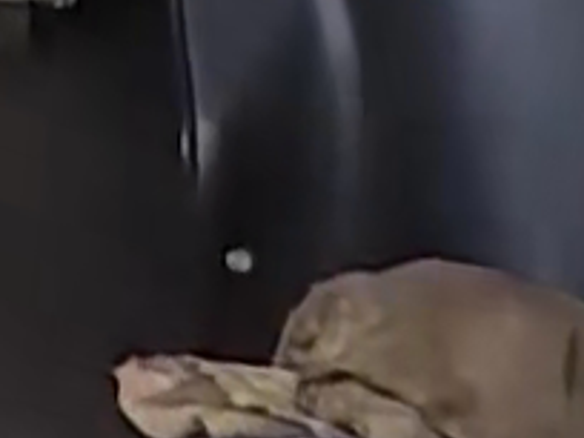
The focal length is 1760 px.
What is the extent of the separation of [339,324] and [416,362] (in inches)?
1.62

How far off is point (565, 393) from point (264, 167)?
1.099ft

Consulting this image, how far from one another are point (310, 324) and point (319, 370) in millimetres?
32

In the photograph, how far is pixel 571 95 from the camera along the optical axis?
4.027 ft

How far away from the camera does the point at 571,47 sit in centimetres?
116.6

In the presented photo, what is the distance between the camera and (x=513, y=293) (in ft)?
2.289

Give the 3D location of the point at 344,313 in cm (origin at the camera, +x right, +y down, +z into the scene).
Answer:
(2.1, 3.8, 72.0)

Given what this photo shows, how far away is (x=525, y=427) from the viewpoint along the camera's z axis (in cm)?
67.5

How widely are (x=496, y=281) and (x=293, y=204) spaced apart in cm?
29.5

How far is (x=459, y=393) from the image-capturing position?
68.8cm

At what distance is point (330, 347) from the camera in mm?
718

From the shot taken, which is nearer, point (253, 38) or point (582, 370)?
point (582, 370)

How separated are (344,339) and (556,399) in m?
0.089

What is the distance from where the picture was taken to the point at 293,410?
72.0 cm

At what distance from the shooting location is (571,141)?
4.205 ft

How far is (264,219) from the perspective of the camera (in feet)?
3.322

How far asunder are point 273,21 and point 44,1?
65.61 inches

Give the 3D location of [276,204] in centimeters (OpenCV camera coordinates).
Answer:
(-0.9, -0.8, 99.6)

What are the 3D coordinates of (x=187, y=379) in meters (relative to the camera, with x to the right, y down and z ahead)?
(-0.044, 0.068, 0.748)
